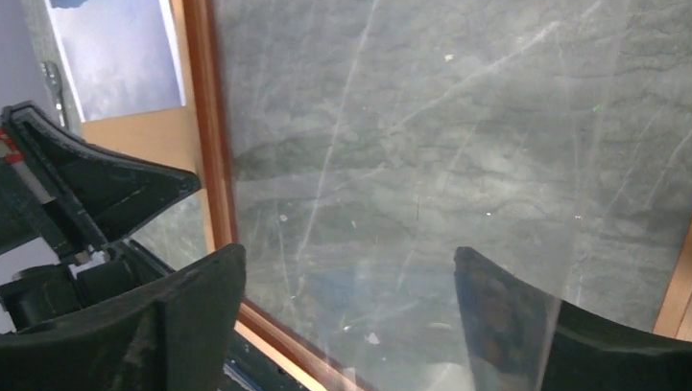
Q1. If I'm looking through this camera, how far away is the spot at pixel (25,38)?
Options: 66 centimeters | 35 centimeters | 19 centimeters | 124 centimeters
A1. 66 centimeters

Q2. The spot at pixel (25,38) from the spot at pixel (150,75), distance?
Options: 86 centimeters | 322 centimeters | 166 centimeters | 44 centimeters
A2. 44 centimeters

Q3. Does the spot at pixel (358,57) appear deeper in the image than the spot at pixel (150,75)?
Options: No | Yes
A3. No

Q4. how far away is the spot at pixel (258,213) from the camera in this shot
Options: 33 centimeters | 55 centimeters | 20 centimeters | 92 centimeters
A4. 33 centimeters

Q5. Give me the depth of the spot at pixel (253,191).
Options: 33 centimeters | 15 centimeters
A5. 33 centimeters

Q6. Can you estimate how far the spot at pixel (253,191) is from the spot at pixel (406,59)?
Options: 5 centimeters | 17 centimeters | 9 centimeters
A6. 17 centimeters

